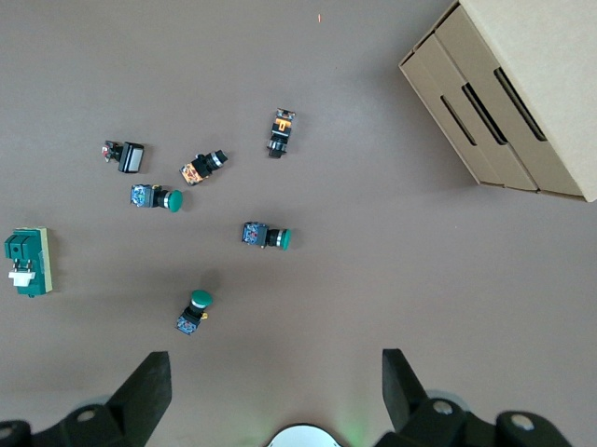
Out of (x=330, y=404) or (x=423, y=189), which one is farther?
(x=330, y=404)

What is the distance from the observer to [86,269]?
66.3 cm

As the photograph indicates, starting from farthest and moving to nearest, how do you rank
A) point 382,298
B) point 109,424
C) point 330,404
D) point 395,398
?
1. point 330,404
2. point 382,298
3. point 395,398
4. point 109,424

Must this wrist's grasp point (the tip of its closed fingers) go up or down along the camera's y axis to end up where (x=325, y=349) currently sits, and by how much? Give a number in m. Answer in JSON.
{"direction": "down", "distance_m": 0.175}

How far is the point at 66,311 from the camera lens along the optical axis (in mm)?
680

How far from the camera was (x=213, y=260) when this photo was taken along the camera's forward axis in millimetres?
651

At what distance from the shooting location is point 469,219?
2.041ft

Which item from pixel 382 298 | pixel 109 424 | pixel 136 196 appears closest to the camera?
pixel 109 424

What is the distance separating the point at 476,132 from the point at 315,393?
0.539 meters

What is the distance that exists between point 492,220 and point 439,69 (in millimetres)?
295

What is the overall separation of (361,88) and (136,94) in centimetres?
37.5

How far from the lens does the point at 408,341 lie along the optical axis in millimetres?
668

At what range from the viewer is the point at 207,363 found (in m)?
0.690

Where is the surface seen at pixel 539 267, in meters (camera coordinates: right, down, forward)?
(0.423, 0.076, 0.634)

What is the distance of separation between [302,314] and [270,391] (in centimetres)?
17.3

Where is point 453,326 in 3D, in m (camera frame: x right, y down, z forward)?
(0.281, 0.187, 0.660)

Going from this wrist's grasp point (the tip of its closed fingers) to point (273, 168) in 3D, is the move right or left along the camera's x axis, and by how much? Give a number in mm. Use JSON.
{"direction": "left", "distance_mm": 35}

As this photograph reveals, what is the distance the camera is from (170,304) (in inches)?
26.38

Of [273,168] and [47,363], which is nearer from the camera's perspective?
[273,168]

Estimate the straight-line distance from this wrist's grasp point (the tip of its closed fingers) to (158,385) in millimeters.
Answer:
51

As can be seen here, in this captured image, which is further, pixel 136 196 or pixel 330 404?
pixel 330 404

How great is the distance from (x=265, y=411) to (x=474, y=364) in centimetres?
41.0

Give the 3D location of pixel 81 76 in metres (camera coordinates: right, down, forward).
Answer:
(-0.367, -0.249, 0.599)

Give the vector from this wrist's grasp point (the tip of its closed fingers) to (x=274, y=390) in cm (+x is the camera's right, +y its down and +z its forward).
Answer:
(-4.0, 26.2, 53.2)

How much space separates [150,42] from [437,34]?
0.447 m

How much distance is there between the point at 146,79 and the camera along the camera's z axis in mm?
596

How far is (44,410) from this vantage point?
0.722 metres
